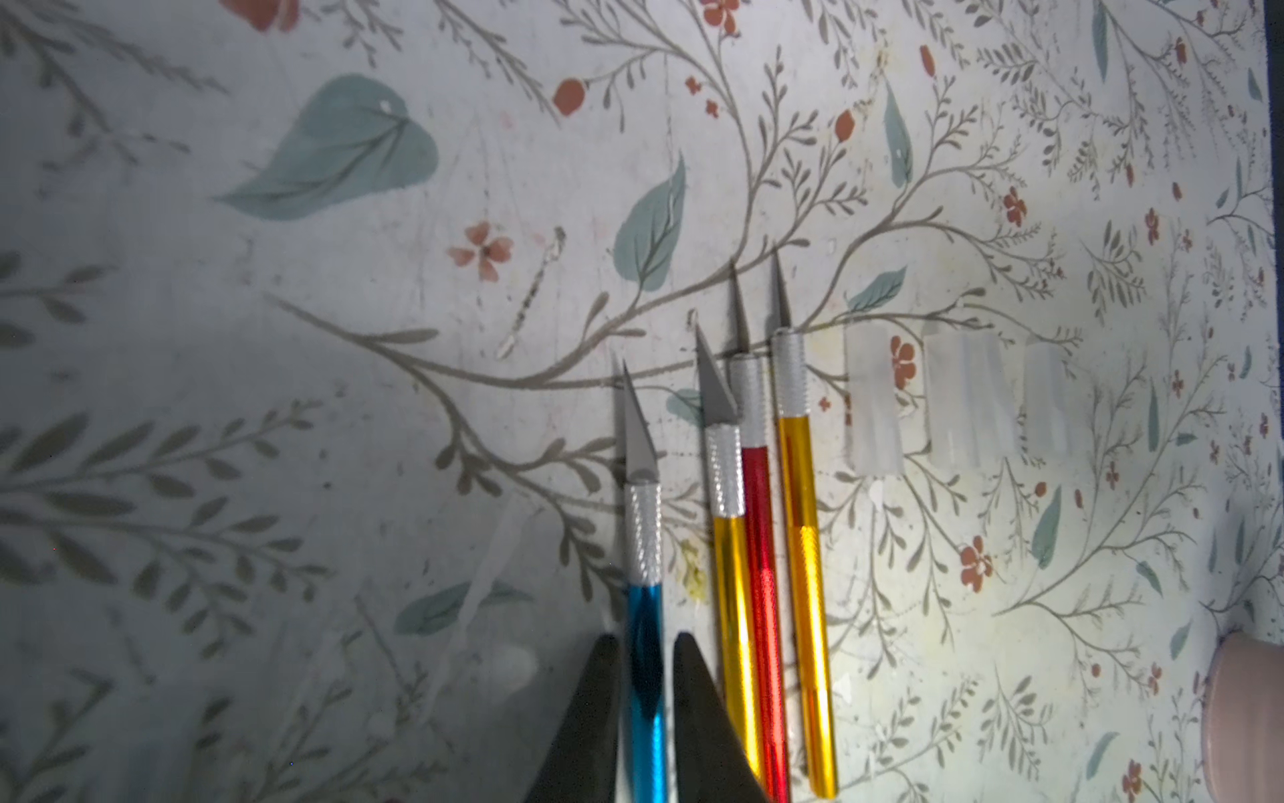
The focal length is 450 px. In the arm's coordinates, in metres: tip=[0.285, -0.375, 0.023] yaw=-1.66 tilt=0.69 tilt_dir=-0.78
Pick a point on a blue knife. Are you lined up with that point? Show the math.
Blue knife: at (643, 597)
Spot straight below the gripper: (640, 656)
Gap right in the picture ≈ 0.000 m
Gap up in the picture ≈ 0.012 m
Picture right, in the arm's axes = (cos(yaw), sin(yaw)) = (cos(-1.66), sin(-1.66)) = (-0.089, -0.996)
Picture up, in the arm's axes = (-sin(yaw), cos(yaw)) = (0.996, -0.089)
Move = gap right × picture right + gap up × picture up = 0.000 × (-0.089, -0.996) + 0.012 × (0.996, -0.089) = (0.012, -0.001) m
Target = tip + move = (0.285, -0.375) + (0.012, -0.001) = (0.297, -0.376) m
Distance to move = √(0.012² + (-0.001)²) = 0.012 m
Lined up (within 0.02 m)? 0.012 < 0.02, so yes
